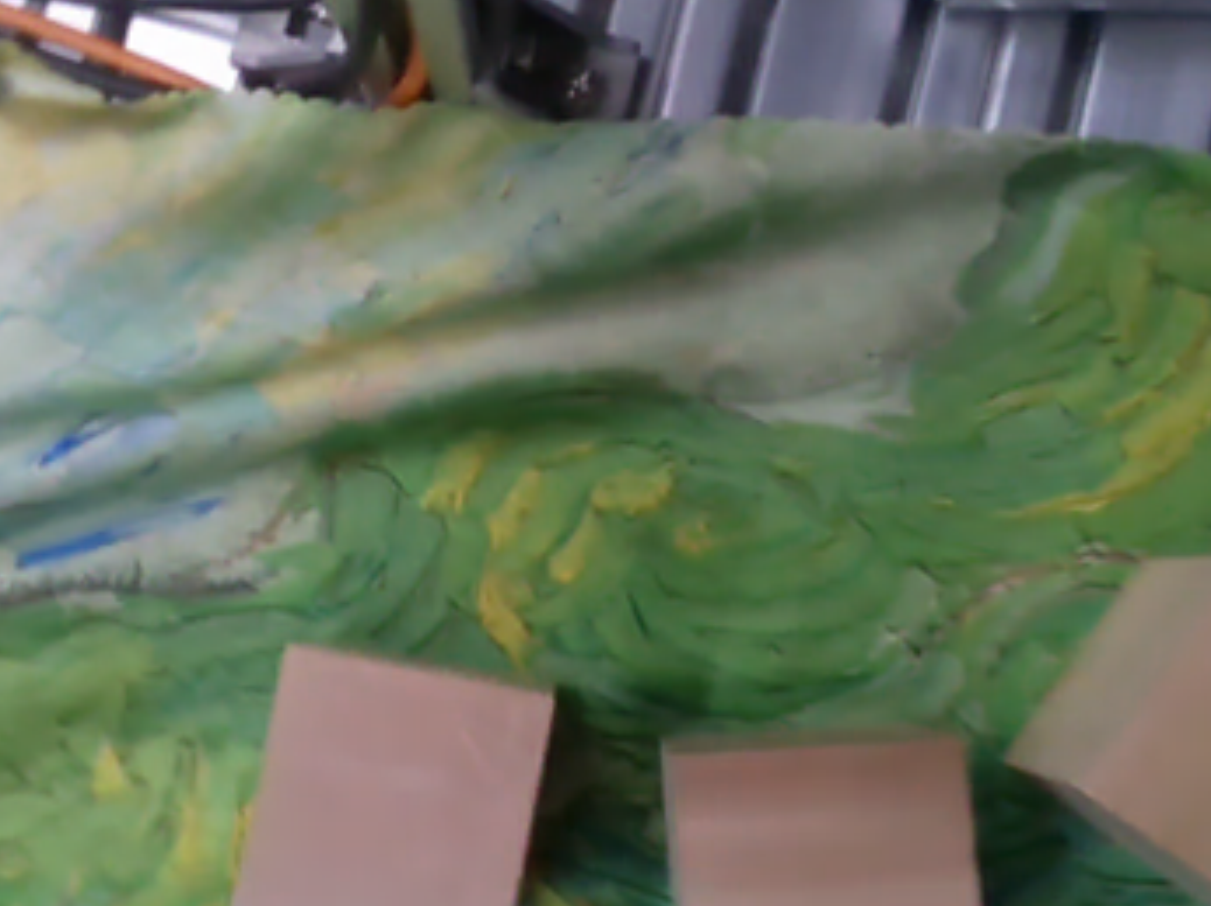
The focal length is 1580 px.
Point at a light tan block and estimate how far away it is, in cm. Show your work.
Position in the image: (820, 823)
Endpoints: (673, 885), (978, 885)
Size in pixels = 978 − 673 = 305 px
Real size ≈ 6.2 cm
Depth = focal length × real size ÷ size in pixels = 1580 × 6.2 ÷ 305 = 32.1 cm
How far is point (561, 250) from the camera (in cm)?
39.4
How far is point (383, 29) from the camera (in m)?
0.342
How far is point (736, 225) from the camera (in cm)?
38.9
